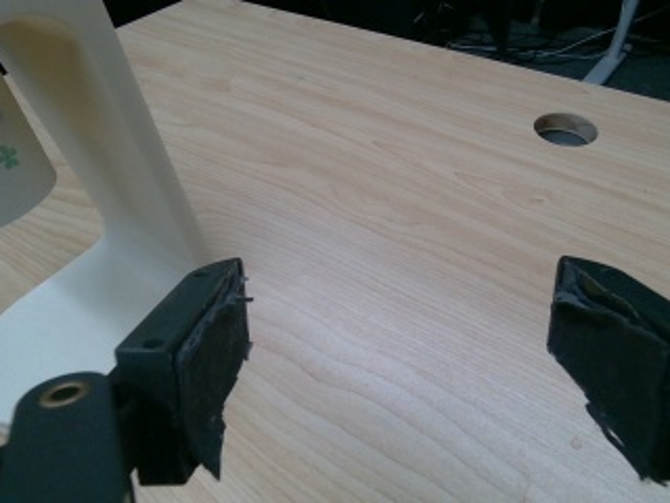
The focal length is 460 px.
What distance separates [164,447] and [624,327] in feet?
0.252

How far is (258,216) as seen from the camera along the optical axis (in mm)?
323

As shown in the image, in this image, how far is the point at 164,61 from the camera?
510 mm

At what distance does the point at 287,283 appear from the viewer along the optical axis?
279 millimetres

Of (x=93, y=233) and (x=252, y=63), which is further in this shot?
(x=252, y=63)

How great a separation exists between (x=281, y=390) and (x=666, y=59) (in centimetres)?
212.1

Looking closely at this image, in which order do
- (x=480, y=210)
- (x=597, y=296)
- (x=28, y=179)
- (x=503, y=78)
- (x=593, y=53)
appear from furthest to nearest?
(x=593, y=53)
(x=503, y=78)
(x=480, y=210)
(x=28, y=179)
(x=597, y=296)

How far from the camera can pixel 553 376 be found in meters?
0.222

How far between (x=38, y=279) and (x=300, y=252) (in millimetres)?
169

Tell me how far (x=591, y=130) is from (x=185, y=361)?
1.272ft

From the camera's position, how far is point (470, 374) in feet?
0.746

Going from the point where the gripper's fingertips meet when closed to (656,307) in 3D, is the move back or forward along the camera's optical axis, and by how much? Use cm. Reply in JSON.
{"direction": "back", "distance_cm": 3.9}

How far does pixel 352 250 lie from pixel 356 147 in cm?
11.2

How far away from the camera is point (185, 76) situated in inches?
18.99

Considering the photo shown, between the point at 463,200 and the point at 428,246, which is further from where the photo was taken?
the point at 463,200

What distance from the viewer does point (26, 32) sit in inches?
6.70

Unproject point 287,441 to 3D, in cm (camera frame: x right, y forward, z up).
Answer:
(-2.2, 21.4, -8.9)

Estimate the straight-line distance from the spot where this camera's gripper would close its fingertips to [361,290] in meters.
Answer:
0.160

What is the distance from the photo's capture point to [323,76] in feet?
1.495

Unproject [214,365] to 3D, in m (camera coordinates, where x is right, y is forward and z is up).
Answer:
(-0.022, 0.084, -0.021)

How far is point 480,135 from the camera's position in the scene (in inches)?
14.39

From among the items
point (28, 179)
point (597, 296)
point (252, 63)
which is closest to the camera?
point (597, 296)

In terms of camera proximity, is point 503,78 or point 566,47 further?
point 566,47

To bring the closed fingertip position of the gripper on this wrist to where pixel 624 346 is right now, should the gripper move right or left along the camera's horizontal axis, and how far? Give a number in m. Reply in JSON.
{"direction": "right", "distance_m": 0.034}

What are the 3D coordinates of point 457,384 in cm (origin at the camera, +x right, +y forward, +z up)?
(6.1, 22.4, -6.7)

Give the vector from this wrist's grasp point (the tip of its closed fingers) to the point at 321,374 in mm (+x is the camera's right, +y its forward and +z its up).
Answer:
(-22, 124, -57)

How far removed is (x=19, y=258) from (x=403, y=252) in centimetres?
25.7
